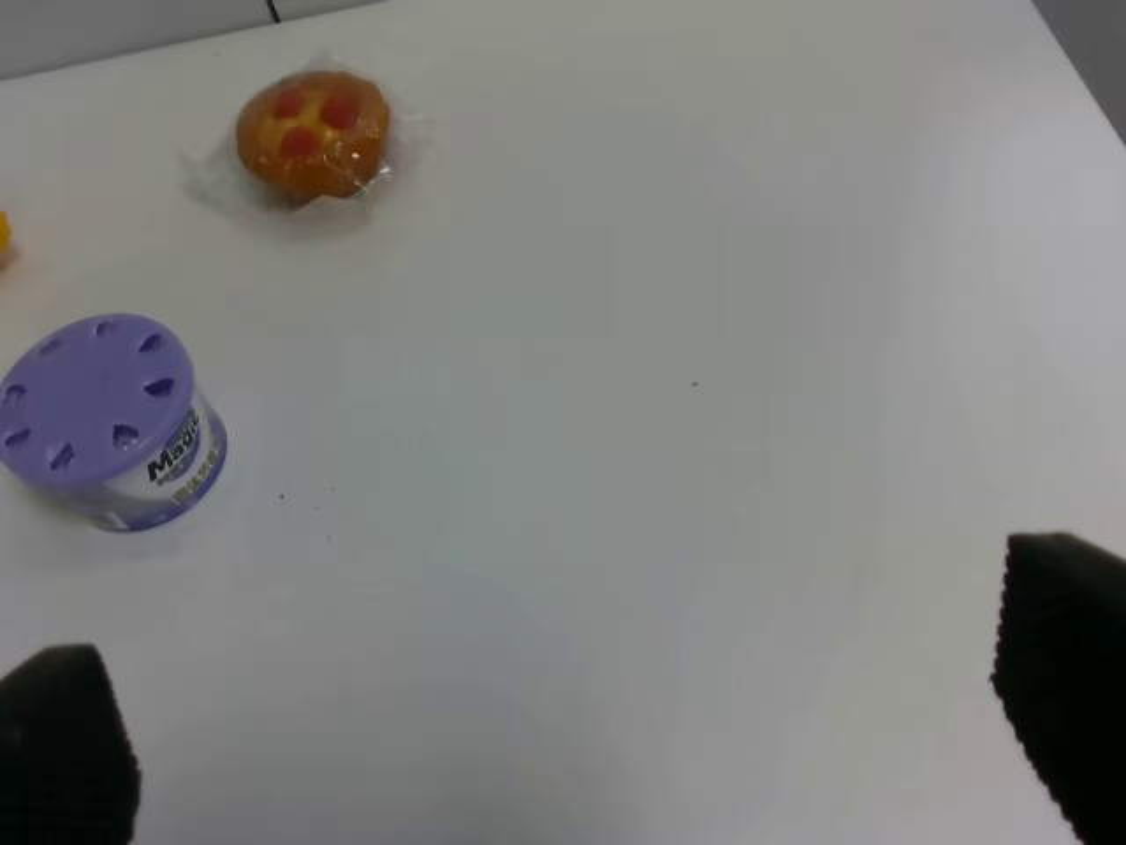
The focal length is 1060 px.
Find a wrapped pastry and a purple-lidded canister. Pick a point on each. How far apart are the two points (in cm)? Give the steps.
Wrapped pastry: at (314, 134), depth ~ 52.4 cm
Purple-lidded canister: at (108, 425), depth ~ 40.4 cm
Offset across the image ~ 15.2 cm
Depth offset = 52.4 - 40.4 = 12.0 cm
Total distance = sqrt(offset across the image**2 + depth offset**2) = sqrt(15.2**2 + 12.0**2) = 19.4 cm
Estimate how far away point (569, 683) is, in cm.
37.8
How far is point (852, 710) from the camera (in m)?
0.360
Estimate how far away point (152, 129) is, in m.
0.589
